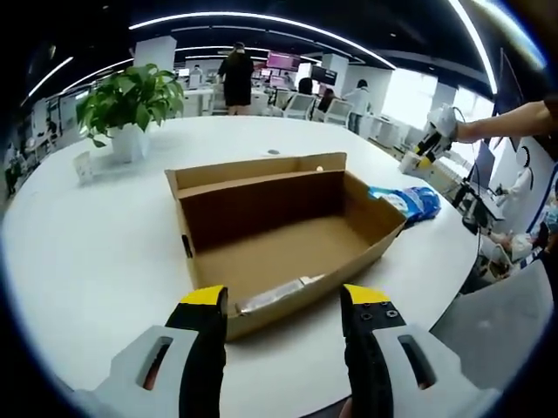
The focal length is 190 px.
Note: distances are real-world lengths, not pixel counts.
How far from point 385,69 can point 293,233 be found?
6538 mm

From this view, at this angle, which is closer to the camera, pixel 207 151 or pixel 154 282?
pixel 154 282

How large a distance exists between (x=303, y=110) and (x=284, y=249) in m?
2.686

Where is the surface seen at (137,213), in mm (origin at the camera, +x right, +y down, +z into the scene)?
(-285, 12, 269)

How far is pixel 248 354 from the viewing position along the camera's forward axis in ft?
0.488

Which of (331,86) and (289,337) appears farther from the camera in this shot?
(331,86)

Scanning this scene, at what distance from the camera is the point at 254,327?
0.540 ft

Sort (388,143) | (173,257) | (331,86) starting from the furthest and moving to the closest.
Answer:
(388,143), (331,86), (173,257)

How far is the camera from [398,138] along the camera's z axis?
12.554 ft

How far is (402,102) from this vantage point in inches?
149.81

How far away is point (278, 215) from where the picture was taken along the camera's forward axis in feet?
0.991

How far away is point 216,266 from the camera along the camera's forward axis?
0.228 metres

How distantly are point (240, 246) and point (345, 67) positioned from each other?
7.153 meters

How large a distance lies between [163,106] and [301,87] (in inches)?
93.79

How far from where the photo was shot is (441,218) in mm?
449

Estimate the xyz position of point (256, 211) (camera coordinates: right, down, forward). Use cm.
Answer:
(-4.3, 0.6, 27.2)

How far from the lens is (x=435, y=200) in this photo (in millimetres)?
416

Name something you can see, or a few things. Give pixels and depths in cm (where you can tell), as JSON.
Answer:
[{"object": "potted plant", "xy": [131, 100]}, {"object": "brown cardboard shoe box", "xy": [288, 235], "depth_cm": 29.7}]
